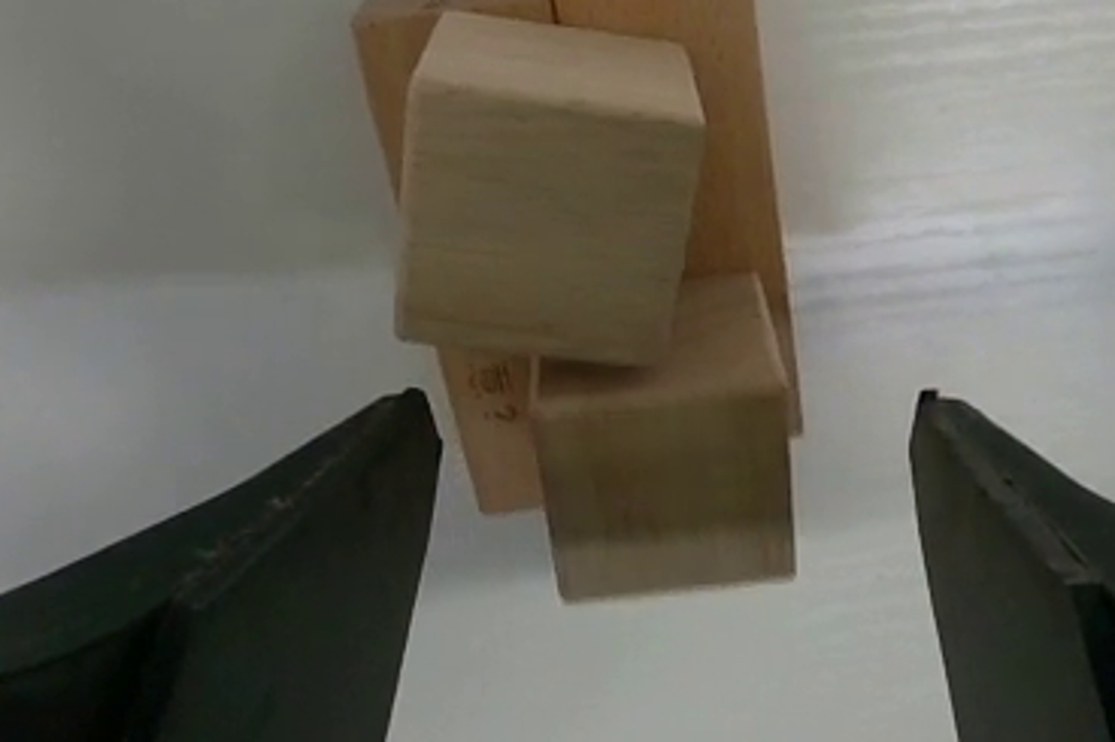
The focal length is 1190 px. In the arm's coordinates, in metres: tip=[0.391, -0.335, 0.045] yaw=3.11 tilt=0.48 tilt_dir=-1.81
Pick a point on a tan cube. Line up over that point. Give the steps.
Tan cube: pixel (549, 134)
Spot straight below the gripper: (666, 418)
Offset right in the image ~ -0.012 m
Offset up in the image ~ 0.042 m
Image right, in the arm's axes = (cos(yaw), sin(yaw)) = (cos(3.11), sin(3.11)) = (-1.000, 0.032)
Image up, in the arm's axes = (-sin(yaw), cos(yaw)) = (-0.032, -1.000)
Move = offset right * image right + offset up * image up = -0.012 * (-1.000, 0.032) + 0.042 * (-0.032, -1.000) = (0.011, -0.042) m
New position = tip + move = (0.391, -0.335) + (0.011, -0.042) = (0.402, -0.377) m
Distance to move = sqrt(0.011**2 + (-0.042)**2) = 0.043 m
Lined up before moving (within 0.02 m)? 0.043 >= 0.02, so no
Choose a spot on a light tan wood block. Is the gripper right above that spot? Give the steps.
Light tan wood block: pixel (665, 458)
Spot straight below the gripper: (666, 418)
Offset right in the image ~ -0.001 m
Offset up in the image ~ 0.003 m
Image right, in the arm's axes = (cos(yaw), sin(yaw)) = (cos(3.11), sin(3.11)) = (-1.000, 0.032)
Image up, in the arm's axes = (-sin(yaw), cos(yaw)) = (-0.032, -1.000)
Move = offset right * image right + offset up * image up = -0.001 * (-1.000, 0.032) + 0.003 * (-0.032, -1.000) = (0.001, -0.003) m
New position = tip + move = (0.391, -0.335) + (0.001, -0.003) = (0.392, -0.338) m
Distance to move = sqrt(0.001**2 + (-0.003)**2) = 0.003 m
Lined up (within 0.02 m)? 0.003 < 0.02, so yes
